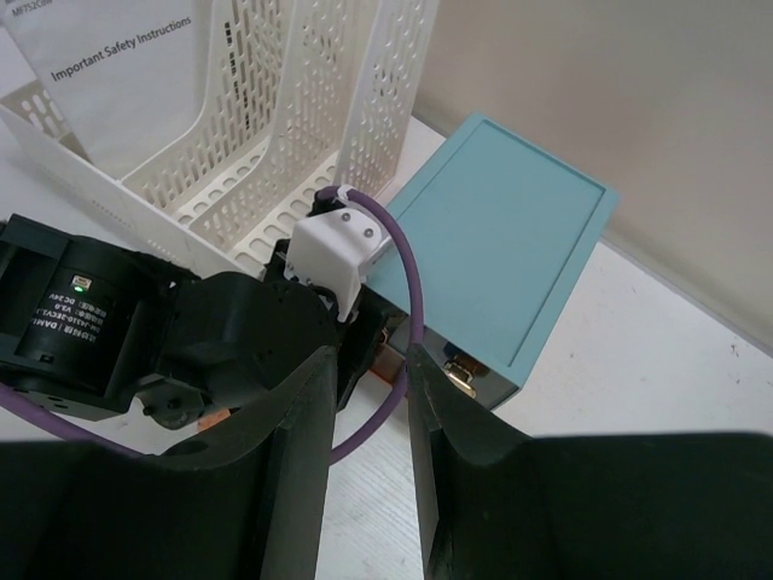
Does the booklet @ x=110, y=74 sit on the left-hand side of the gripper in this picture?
Yes.

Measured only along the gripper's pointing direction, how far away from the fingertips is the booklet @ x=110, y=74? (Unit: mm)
Roughly 333 mm.

